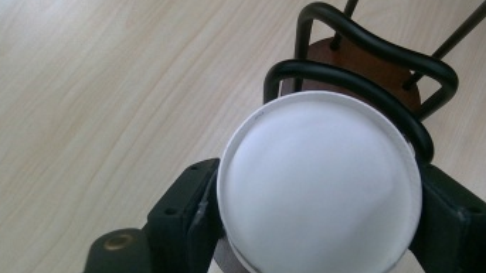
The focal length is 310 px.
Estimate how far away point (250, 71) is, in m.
0.24
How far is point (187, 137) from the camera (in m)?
0.23
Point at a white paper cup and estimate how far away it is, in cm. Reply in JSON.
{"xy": [319, 181], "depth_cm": 7.6}
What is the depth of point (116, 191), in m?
0.22
